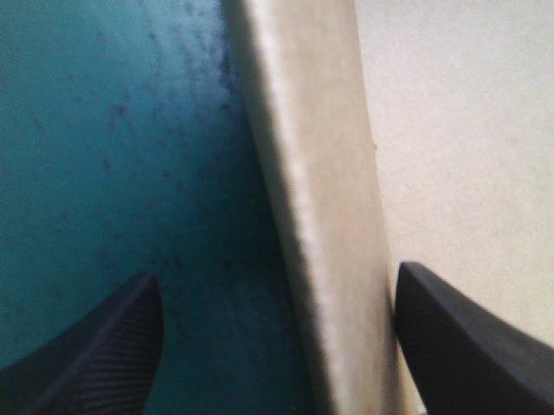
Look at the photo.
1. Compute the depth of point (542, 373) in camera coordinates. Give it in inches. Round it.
3 in.
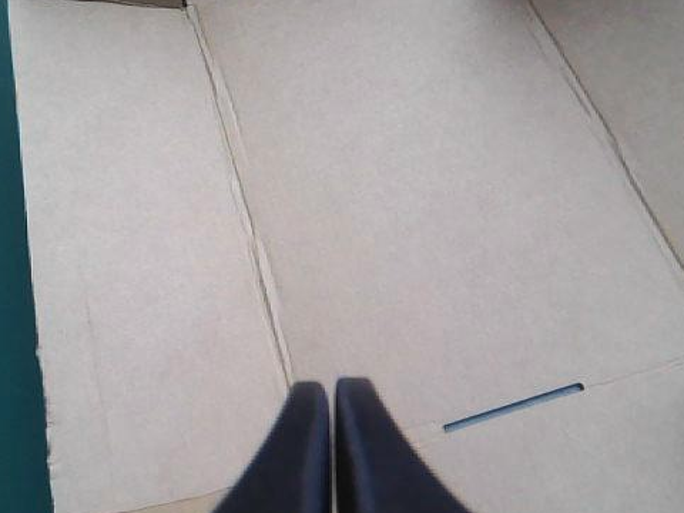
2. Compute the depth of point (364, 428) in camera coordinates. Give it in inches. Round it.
4 in.
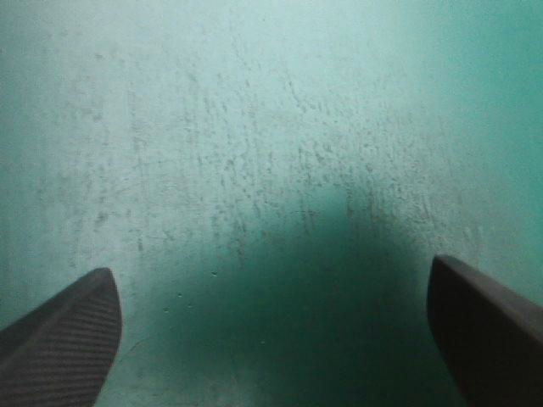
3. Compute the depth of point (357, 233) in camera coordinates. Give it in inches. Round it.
15 in.
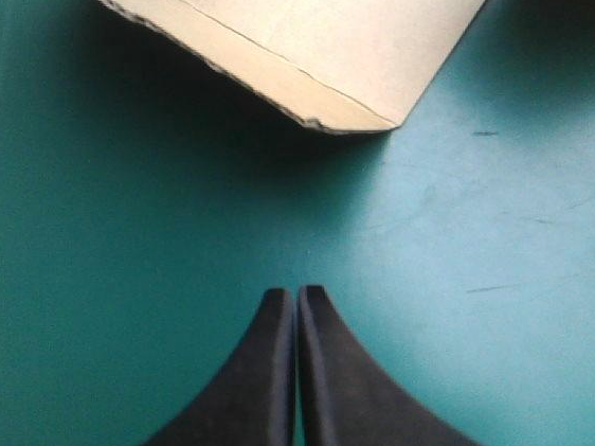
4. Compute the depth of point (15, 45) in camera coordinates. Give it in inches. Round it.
10 in.
